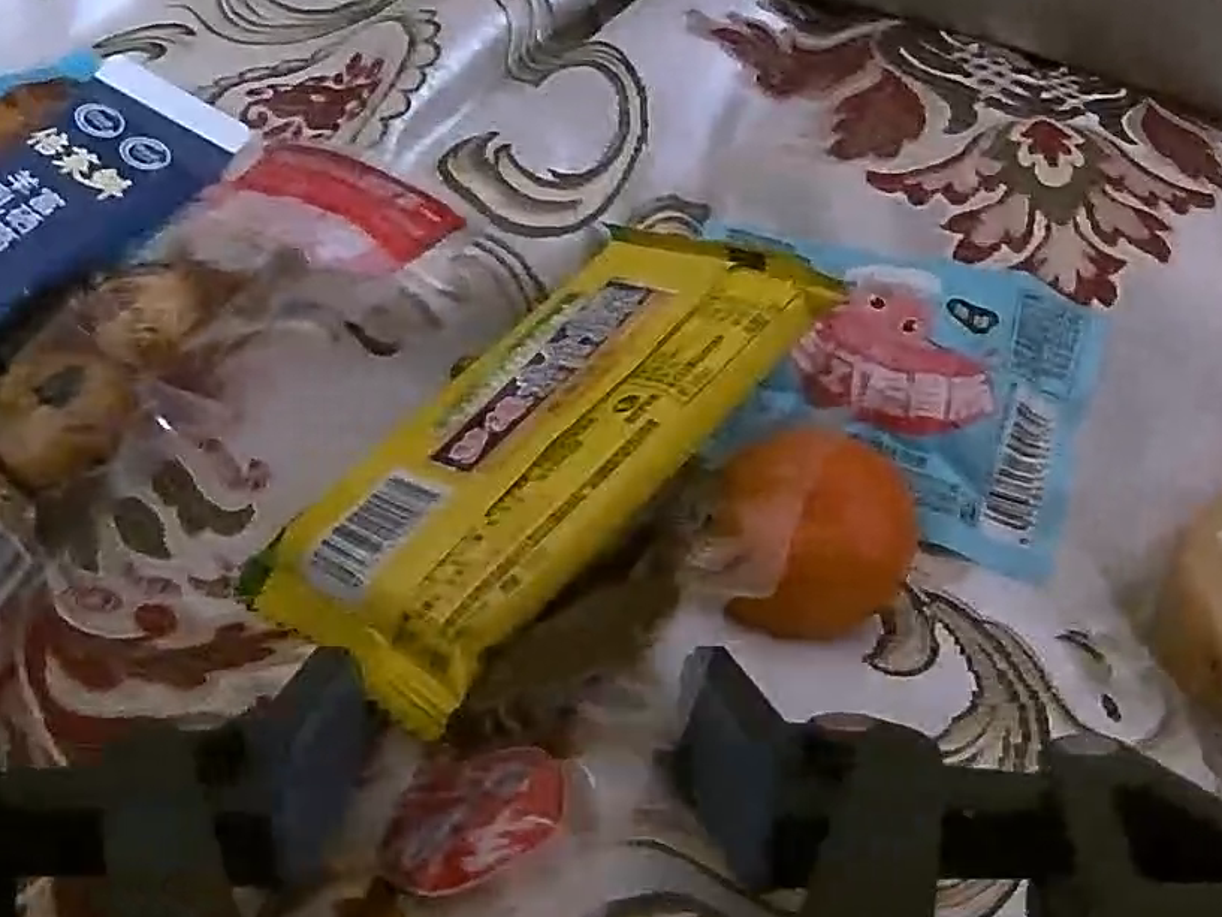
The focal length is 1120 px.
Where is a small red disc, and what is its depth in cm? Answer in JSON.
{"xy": [480, 823], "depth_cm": 13.6}
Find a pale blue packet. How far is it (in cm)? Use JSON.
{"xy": [959, 395], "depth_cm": 21.1}
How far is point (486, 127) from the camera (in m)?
0.25
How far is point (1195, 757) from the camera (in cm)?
15.5
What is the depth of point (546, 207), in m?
0.23
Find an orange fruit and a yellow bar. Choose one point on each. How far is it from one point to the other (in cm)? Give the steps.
Orange fruit: at (817, 531), depth ≈ 17.9 cm
Yellow bar: at (555, 425), depth ≈ 18.6 cm
Difference in the image plane ≈ 4.6 cm
Depth difference = 18.6 - 17.9 = 0.7 cm
Straight-line distance = √(difference in the image plane² + depth difference²) = √(4.6² + 0.7²) = 4.7 cm
